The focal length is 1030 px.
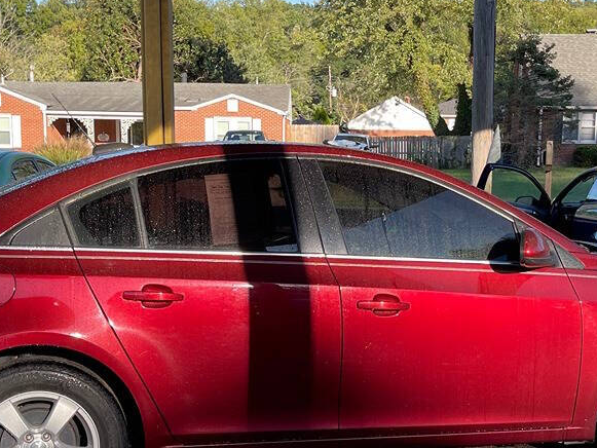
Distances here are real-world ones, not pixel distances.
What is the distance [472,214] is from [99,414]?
205 cm

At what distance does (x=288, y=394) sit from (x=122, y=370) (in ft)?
2.52

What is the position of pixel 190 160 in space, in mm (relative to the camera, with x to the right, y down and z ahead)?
(-507, -293, 4924)

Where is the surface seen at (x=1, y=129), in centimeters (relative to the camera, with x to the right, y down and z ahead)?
(-1622, -507, 5756)

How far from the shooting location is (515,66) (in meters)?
44.9

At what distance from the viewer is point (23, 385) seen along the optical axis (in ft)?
14.8

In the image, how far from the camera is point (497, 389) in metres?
4.96

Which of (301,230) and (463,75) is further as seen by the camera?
(463,75)

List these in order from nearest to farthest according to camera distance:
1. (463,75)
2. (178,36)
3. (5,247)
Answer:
1. (5,247)
2. (463,75)
3. (178,36)

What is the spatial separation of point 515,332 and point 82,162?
2229mm

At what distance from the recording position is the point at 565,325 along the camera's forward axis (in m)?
5.03

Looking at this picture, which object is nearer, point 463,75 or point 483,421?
point 483,421

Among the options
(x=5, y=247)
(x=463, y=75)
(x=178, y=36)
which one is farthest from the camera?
(x=178, y=36)

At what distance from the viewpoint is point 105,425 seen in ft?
15.0

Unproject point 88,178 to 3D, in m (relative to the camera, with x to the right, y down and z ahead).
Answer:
(-0.97, -0.21, 4.82)

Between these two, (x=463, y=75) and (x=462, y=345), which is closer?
(x=462, y=345)

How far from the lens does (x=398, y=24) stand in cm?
5515

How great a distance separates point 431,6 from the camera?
2179 inches

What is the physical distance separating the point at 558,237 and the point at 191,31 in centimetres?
7680

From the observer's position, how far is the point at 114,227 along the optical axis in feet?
15.6

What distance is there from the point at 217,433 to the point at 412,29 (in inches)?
2040

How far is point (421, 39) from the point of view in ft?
180

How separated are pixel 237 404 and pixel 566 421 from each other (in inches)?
66.1
